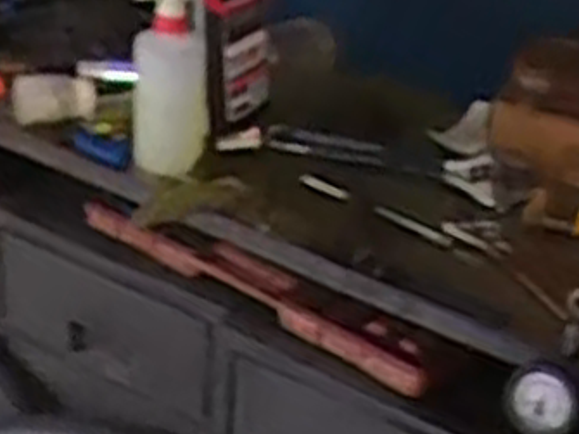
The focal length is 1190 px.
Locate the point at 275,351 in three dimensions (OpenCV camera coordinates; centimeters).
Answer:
(-1.4, 13.2, 116.3)

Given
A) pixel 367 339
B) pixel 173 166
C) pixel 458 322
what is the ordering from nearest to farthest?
1. pixel 458 322
2. pixel 367 339
3. pixel 173 166

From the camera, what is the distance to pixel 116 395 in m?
1.395

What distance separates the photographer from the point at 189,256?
1.247m

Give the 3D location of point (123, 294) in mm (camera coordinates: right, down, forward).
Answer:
(-183, 86, 1308)

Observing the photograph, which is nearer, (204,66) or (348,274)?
(348,274)

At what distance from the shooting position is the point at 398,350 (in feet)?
3.740

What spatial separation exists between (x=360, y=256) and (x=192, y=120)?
0.933ft

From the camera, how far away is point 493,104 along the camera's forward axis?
1.298 metres

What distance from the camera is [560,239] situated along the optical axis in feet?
3.861

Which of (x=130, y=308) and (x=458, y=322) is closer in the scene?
(x=458, y=322)

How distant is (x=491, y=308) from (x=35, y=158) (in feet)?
1.689

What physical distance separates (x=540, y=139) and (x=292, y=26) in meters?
0.324

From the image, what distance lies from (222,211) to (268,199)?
59mm

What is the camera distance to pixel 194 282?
125.3cm

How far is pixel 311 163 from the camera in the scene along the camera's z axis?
123.9cm

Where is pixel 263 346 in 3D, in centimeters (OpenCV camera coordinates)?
(-2.6, 12.8, 116.8)

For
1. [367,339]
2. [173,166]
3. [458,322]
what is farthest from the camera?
[173,166]

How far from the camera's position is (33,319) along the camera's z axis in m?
1.424

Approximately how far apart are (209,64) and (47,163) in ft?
0.661

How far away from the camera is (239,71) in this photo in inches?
51.21

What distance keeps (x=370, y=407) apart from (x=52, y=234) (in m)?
0.439
